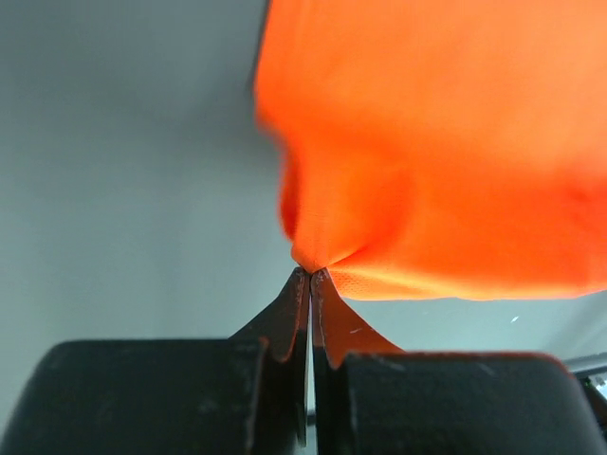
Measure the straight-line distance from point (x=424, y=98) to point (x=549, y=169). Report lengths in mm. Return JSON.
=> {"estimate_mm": 126}
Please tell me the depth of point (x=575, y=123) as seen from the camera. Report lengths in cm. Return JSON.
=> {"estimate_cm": 22.8}
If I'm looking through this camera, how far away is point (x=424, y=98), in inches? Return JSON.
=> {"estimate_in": 7.3}
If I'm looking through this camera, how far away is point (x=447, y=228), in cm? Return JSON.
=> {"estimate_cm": 22.8}
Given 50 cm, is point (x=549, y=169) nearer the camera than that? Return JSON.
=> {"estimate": true}
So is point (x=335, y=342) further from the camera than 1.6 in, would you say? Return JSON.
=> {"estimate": true}
